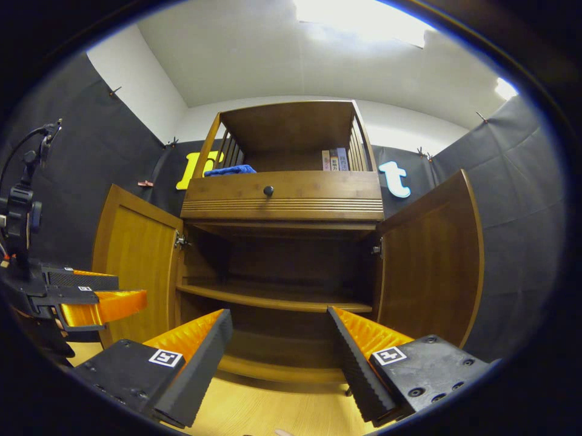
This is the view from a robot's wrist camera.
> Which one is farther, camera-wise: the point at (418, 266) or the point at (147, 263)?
Between the point at (147, 263) and the point at (418, 266), the one that lies farther from the camera is the point at (147, 263).
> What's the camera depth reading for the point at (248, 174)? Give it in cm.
In this image, the depth of the point at (248, 174) is roughly 52.7 centimetres.
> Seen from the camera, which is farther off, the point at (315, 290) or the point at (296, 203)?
Given the point at (315, 290) and the point at (296, 203), the farther one from the lens is the point at (315, 290).
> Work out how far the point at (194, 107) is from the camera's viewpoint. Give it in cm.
The distance from the camera to the point at (194, 107) is 198.0 centimetres.
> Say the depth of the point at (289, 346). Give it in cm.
The point at (289, 346) sits 65.7 centimetres from the camera.
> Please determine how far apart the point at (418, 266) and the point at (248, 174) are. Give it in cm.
The 3D distance between the point at (418, 266) and the point at (248, 174) comes to 47.8 centimetres.
